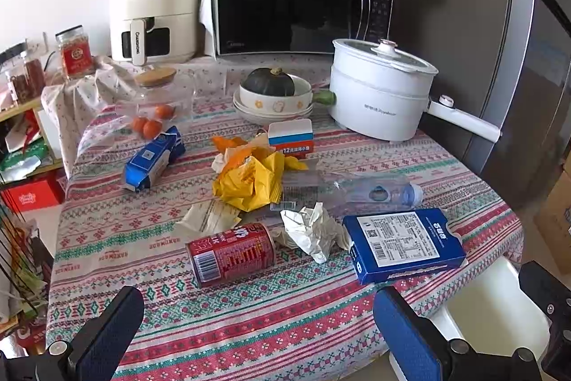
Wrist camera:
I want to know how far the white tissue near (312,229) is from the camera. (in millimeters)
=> 275mm
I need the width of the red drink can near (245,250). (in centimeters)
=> 4.8cm
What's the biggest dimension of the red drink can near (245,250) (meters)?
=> 0.084m
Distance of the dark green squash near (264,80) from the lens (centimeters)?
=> 47.7cm
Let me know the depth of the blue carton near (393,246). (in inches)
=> 11.6in
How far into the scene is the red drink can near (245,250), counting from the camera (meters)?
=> 0.267m
